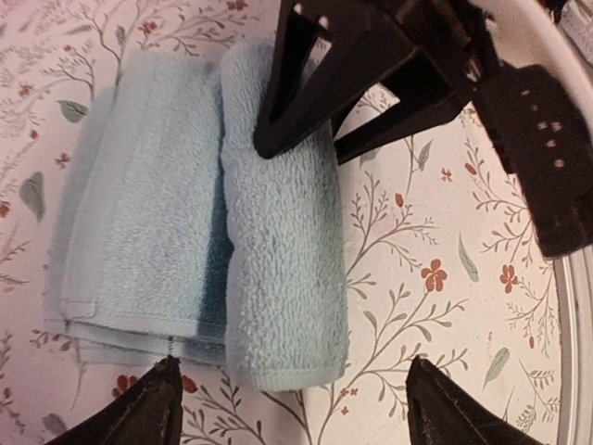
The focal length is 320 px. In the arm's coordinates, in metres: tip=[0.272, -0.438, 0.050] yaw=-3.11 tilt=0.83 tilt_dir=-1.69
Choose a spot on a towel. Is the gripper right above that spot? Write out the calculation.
Towel: at (287, 324)
Going straight down, the gripper lands at: (295, 377)
Error right in the picture ≈ -0.003 m
Error up in the picture ≈ 0.018 m
Picture right, in the arm's axes = (cos(yaw), sin(yaw)) = (cos(-3.11), sin(-3.11)) = (-1.000, -0.032)
Picture up, in the arm's axes = (-sin(yaw), cos(yaw)) = (0.032, -1.000)
Move = error right × picture right + error up × picture up = -0.003 × (-1.000, -0.032) + 0.018 × (0.032, -1.000) = (0.004, -0.018) m
Target = tip + move = (0.272, -0.438) + (0.004, -0.018) = (0.276, -0.456) m
Distance to move = √(0.004² + (-0.018)²) = 0.018 m
Lined up (within 0.02 m)? 0.018 < 0.02, so yes
